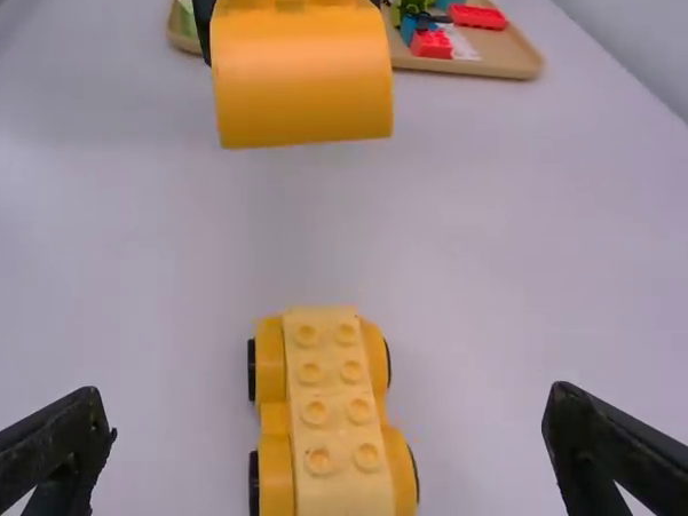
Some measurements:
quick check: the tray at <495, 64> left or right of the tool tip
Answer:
right
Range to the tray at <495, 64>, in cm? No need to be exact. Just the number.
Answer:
44
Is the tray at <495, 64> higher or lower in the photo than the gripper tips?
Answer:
higher
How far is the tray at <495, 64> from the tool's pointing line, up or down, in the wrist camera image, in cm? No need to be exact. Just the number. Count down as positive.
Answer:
-4
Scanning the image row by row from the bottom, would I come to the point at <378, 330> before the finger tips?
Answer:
no
